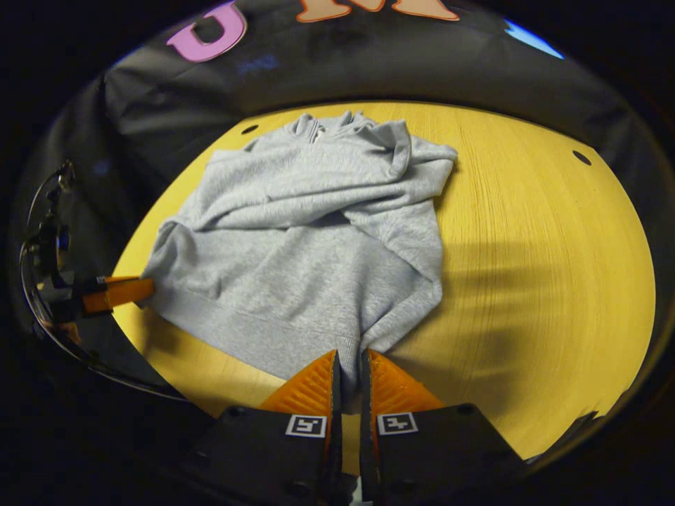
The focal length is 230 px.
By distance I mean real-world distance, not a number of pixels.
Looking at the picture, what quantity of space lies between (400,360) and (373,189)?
174 millimetres

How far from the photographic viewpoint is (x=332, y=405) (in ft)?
0.255

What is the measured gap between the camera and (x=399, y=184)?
0.656 feet

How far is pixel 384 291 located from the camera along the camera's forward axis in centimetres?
18.3

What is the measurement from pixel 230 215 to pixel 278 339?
17.7cm

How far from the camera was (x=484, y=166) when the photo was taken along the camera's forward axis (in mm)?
264

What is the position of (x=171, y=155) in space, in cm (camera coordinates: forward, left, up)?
(57.0, 59.7, 39.6)

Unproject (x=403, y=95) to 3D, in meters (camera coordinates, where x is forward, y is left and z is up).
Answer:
(0.397, -0.149, 0.426)

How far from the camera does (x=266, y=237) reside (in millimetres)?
244

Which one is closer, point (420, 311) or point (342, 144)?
point (420, 311)

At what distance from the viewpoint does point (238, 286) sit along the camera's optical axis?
21.7 cm

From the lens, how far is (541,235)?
18.9cm

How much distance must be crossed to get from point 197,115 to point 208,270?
62.6 centimetres

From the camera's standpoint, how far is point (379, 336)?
16.0 cm

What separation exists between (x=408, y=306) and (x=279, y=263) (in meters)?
0.128

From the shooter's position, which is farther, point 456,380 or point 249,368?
point 249,368

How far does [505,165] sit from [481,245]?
7.71 inches

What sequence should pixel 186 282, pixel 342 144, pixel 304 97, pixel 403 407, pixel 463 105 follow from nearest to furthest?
pixel 403 407 → pixel 186 282 → pixel 342 144 → pixel 463 105 → pixel 304 97

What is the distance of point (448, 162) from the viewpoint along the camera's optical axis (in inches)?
9.37

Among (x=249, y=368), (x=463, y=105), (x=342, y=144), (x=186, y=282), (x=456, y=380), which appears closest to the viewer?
(x=456, y=380)

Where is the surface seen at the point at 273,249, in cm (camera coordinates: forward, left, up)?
(22.4, 6.6, 0.4)

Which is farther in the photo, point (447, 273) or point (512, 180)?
point (512, 180)

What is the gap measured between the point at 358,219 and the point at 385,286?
0.077m
